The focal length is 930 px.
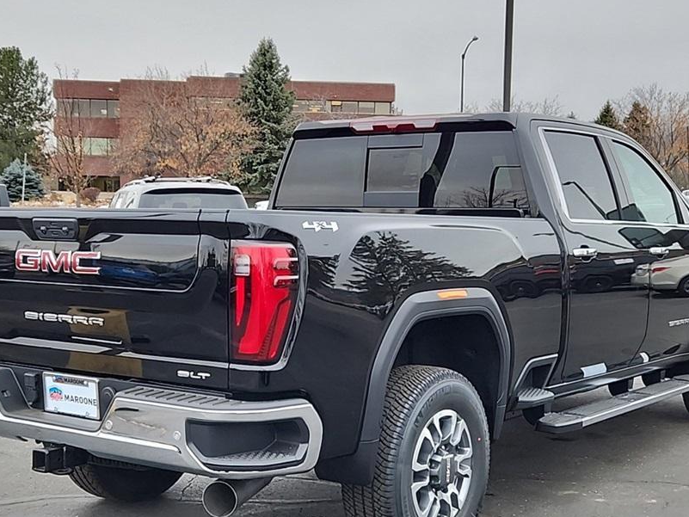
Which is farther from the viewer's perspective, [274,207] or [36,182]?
[36,182]

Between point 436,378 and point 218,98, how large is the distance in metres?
39.6

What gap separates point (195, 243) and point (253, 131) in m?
37.0

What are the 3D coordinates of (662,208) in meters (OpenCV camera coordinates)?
(2.14, -0.34, 6.27)

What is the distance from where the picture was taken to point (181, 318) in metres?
3.54

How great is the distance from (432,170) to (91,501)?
2682 mm

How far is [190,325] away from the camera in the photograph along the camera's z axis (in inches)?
139

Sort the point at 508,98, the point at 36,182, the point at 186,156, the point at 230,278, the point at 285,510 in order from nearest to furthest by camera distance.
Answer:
the point at 230,278
the point at 285,510
the point at 508,98
the point at 186,156
the point at 36,182

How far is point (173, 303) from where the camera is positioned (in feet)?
11.6

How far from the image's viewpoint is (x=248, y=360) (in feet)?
11.3

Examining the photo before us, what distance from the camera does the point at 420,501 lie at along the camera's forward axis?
4.08m

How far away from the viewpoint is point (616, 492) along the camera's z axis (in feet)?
17.4

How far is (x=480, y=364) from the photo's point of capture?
15.1ft

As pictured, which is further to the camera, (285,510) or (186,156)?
(186,156)

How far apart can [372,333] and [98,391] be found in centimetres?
113

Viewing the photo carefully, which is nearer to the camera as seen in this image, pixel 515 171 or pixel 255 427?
pixel 255 427

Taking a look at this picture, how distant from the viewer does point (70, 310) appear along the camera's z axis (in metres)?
3.85

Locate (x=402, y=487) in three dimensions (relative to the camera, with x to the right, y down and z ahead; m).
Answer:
(0.25, 0.96, 3.88)

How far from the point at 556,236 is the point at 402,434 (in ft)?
5.42

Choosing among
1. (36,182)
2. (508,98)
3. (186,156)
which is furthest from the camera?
(36,182)

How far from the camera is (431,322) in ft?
14.4

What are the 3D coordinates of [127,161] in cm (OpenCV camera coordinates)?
(-956, -428, 4104)

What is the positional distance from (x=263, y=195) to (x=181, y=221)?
3605cm
